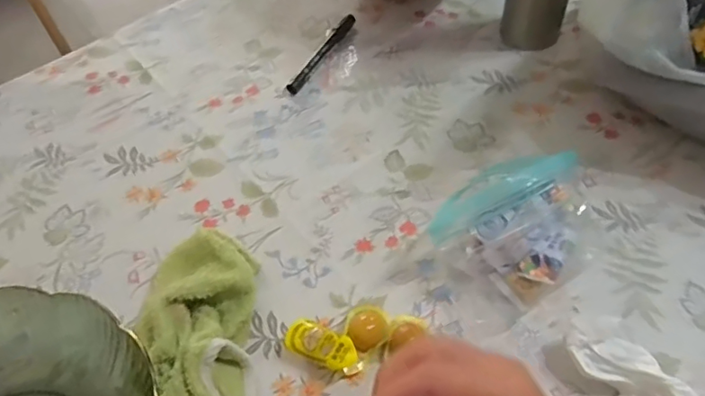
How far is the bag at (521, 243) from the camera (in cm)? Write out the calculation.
Edges: (438, 262), (587, 198)
Actual size parallel to the image plane ≈ 13.0 cm
Apparent size = √((587 − 438)² + (262 − 198)²) = 162 px
Focal length ≈ 540 px
Distance = focal length × actual size / apparent size = 540 × 13.0 / 162 = 43.3 cm
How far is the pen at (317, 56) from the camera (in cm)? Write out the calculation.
Edges: (353, 16), (289, 92)
Actual size parallel to the image plane ≈ 11.3 cm
Apparent size = √((353 − 289)² + (92 − 16)²) = 99 px
Distance = focal length × actual size / apparent size = 540 × 11.3 / 99 = 61.6 cm
